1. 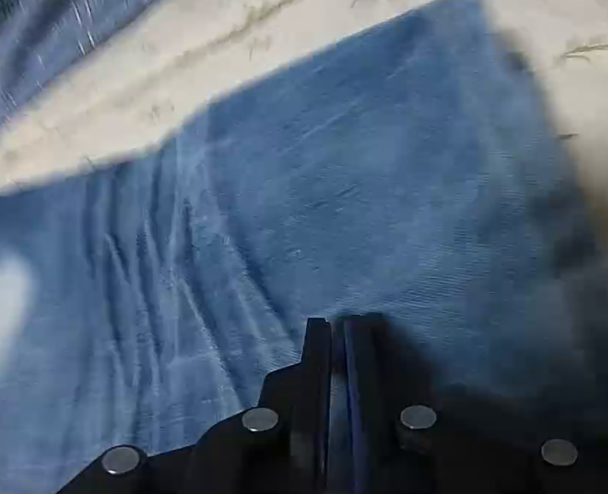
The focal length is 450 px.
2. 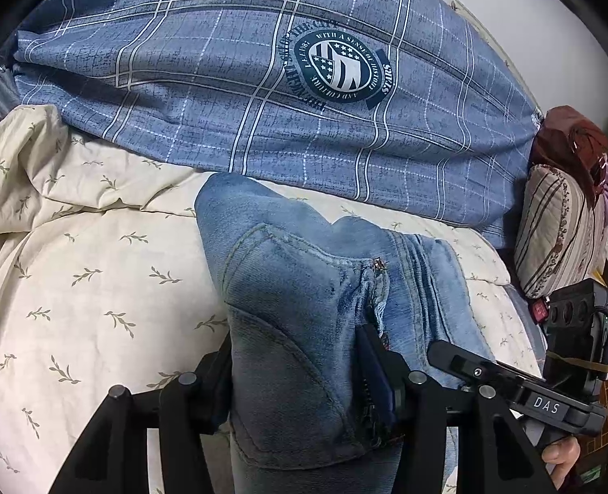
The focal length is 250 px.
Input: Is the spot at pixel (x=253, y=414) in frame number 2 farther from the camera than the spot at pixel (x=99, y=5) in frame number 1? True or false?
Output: false
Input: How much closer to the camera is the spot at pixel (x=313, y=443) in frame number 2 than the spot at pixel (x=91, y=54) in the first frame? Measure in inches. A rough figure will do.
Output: 11 inches
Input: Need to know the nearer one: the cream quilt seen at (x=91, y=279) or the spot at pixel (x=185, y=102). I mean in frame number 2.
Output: the cream quilt seen at (x=91, y=279)
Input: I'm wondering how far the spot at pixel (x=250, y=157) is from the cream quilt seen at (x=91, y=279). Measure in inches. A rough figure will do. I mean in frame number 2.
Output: approx. 8 inches
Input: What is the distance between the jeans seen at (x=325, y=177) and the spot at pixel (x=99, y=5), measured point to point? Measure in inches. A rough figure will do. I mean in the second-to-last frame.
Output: approx. 13 inches
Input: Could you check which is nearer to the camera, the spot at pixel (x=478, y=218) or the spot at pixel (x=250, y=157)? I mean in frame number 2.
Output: the spot at pixel (x=250, y=157)
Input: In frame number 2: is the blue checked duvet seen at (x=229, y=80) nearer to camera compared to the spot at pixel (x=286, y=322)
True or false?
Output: false
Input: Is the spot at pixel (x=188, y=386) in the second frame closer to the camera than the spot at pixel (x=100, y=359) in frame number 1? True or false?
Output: true
